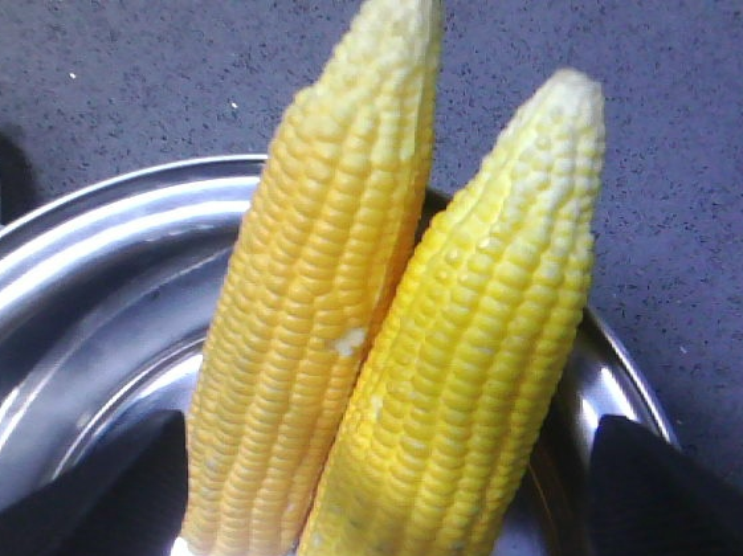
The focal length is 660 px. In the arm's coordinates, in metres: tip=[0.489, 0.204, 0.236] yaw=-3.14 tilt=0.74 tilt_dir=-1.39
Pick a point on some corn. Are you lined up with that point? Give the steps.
Corn: pixel (460, 376)
Spot straight below the gripper: (405, 472)
Error right in the image ≈ 0.012 m
Error up in the image ≈ 0.017 m
Image right, in the arm's axes = (cos(yaw), sin(yaw)) = (cos(-3.14), sin(-3.14)) = (-1.000, -0.002)
Image up, in the arm's axes = (-sin(yaw), cos(yaw)) = (0.002, -1.000)
Move = error right × image right + error up × image up = 0.012 × (-1.000, -0.002) + 0.017 × (0.002, -1.000) = (-0.012, -0.017) m
New position = tip + move = (0.489, 0.204) + (-0.012, -0.017) = (0.477, 0.187) m
Length of the move = √((-0.012)² + (-0.017)²) = 0.021 m
Lined up (within 0.02 m)? 0.021 ≥ 0.02, so no
